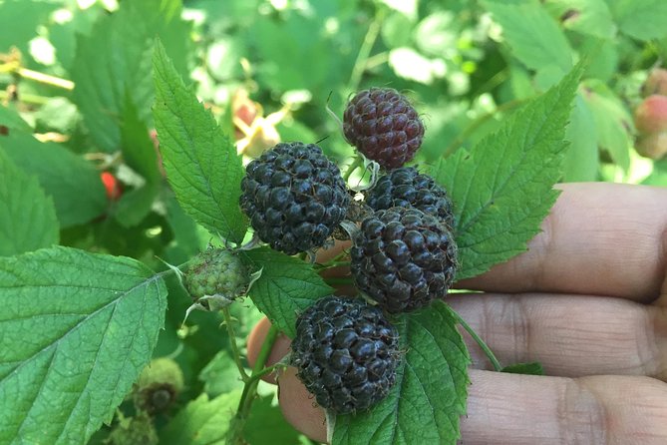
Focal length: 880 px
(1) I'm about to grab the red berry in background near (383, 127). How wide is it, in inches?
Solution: 0.5
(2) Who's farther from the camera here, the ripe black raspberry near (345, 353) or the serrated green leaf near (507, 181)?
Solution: serrated green leaf
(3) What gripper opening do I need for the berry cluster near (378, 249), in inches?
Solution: 1.0
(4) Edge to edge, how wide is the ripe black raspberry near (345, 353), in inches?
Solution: 0.6
